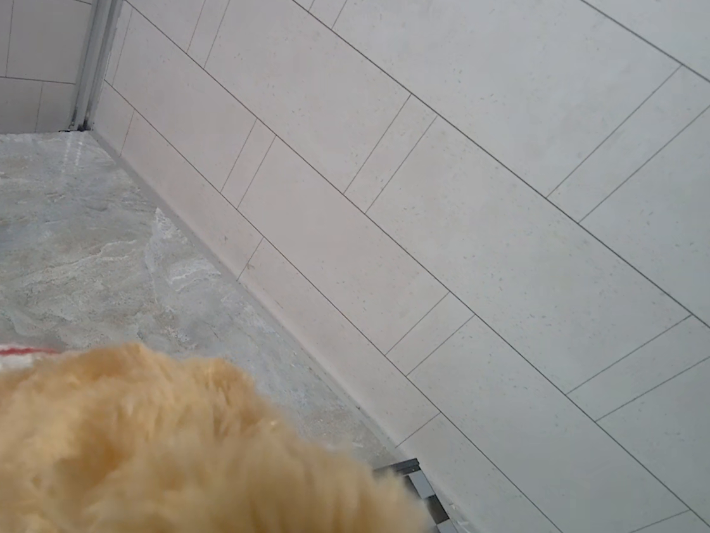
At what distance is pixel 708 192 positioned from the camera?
0.47 meters

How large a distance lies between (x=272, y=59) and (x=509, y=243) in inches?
14.20

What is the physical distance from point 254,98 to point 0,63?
378 mm

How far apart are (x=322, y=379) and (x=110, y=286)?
312 mm

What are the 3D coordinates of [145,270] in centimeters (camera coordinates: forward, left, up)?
(52.2, 28.1, -0.6)

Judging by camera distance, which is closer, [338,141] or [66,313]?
[66,313]

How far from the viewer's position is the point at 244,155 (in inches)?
24.26

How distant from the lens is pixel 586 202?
502 millimetres

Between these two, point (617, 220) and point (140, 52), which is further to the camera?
point (140, 52)

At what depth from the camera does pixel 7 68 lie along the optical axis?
1.786 feet

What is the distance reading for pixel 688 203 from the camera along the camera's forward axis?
18.80 inches

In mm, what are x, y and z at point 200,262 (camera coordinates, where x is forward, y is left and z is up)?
(609, 236, 4)

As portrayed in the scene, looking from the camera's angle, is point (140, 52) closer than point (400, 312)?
No

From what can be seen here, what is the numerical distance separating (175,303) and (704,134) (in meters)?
0.54

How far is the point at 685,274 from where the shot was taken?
0.49 m

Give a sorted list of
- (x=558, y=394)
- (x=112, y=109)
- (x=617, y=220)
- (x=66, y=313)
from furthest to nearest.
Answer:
(x=112, y=109) > (x=558, y=394) > (x=617, y=220) > (x=66, y=313)

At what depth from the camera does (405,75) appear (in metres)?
0.53

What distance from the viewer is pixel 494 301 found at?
0.55m

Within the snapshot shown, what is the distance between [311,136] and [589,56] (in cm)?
28.5

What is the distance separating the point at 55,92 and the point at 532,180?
0.71 meters

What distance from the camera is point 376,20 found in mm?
523

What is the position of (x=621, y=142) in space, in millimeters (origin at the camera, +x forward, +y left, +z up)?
(483, -232, 103)

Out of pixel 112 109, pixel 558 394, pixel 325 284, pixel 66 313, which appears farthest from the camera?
pixel 112 109
